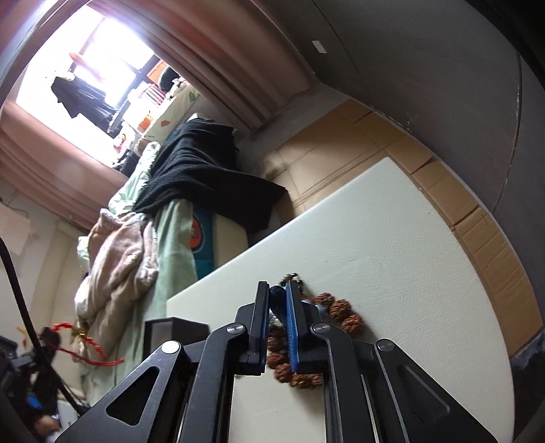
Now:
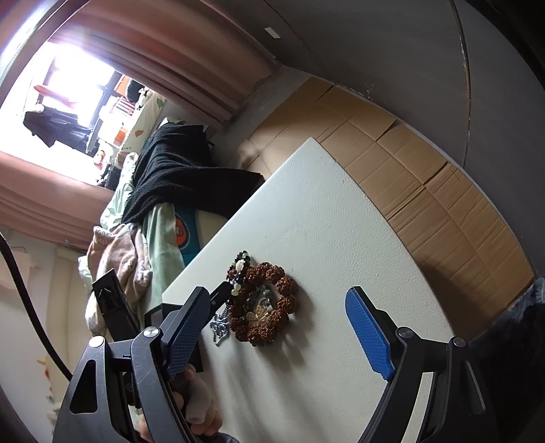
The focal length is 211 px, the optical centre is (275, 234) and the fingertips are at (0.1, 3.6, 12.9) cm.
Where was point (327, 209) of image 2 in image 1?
[406, 240]
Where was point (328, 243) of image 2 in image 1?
[405, 280]
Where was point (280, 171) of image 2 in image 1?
[348, 188]
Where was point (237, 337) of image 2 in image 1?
[278, 377]
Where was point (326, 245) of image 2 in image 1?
[404, 282]
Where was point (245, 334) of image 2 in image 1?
[290, 375]
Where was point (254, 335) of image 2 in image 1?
[304, 378]
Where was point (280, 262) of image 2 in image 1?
[343, 294]
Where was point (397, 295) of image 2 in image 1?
[471, 343]
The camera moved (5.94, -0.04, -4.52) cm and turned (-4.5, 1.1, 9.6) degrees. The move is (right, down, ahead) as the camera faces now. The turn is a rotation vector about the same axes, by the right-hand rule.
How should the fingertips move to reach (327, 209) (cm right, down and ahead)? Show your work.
Same point in image 1: (406, 240)
Lens distortion: too large to triangulate
Estimated depth: about 20.4 cm
Right of the camera = (x - centre x) * depth / focal length = (327 - 275) * 20.4 / 211 = 5.0 cm
Down from the camera = (y - centre y) * depth / focal length = (209 - 234) * 20.4 / 211 = -2.4 cm
Offset = (right, down, depth) - fingertips = (5.0, -2.4, 20.4) - (0.1, 3.6, 12.9) = (4.9, -6.0, 7.5) cm
Is that point where the fingertips would close? no
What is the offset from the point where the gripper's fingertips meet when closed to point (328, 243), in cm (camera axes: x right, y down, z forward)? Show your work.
Same point in image 1: (405, 280)
Lens distortion: too large to triangulate
Estimated depth: about 19.5 cm
Right of the camera = (x - centre x) * depth / focal length = (328 - 275) * 19.5 / 211 = 4.9 cm
Down from the camera = (y - centre y) * depth / focal length = (243 - 234) * 19.5 / 211 = 0.8 cm
Offset = (right, down, depth) - fingertips = (4.9, 0.8, 19.5) - (0.1, 3.6, 12.9) = (4.8, -2.8, 6.6) cm
Is that point where the fingertips would close? no
